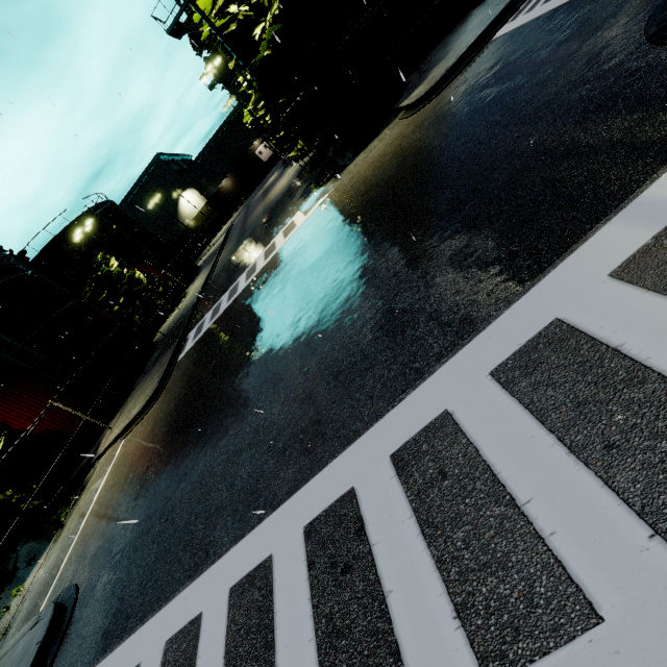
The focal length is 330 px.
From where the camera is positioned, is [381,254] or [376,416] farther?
[381,254]

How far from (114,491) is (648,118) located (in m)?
15.0

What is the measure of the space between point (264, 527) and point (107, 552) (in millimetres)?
6364

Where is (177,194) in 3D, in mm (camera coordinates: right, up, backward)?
(-29535, 26374, -63219)

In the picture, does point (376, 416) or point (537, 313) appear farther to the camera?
point (376, 416)

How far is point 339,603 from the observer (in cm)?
313

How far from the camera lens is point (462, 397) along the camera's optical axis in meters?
3.50

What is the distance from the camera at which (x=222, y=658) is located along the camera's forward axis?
3734mm

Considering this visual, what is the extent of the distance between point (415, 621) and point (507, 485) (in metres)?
1.28

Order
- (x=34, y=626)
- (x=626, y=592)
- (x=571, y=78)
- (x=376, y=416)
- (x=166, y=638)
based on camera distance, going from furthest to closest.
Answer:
(x=34, y=626)
(x=571, y=78)
(x=166, y=638)
(x=376, y=416)
(x=626, y=592)

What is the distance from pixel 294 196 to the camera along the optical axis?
68.3ft

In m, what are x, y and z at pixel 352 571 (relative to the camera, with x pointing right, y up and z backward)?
(0.19, -2.30, -3.22)

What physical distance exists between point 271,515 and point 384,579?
2.09m

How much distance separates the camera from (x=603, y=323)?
9.53ft

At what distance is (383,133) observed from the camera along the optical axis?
13.1m

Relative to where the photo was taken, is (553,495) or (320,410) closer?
(553,495)

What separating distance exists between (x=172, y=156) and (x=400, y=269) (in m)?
78.2

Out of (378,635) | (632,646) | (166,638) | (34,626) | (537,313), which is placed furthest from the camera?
(34,626)

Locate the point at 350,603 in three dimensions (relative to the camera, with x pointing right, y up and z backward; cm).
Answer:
(16, -247, -305)

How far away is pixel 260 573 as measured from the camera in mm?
4082

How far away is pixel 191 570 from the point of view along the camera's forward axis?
16.9 feet

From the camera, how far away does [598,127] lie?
4.45 m

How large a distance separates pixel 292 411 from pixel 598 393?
4.33 m
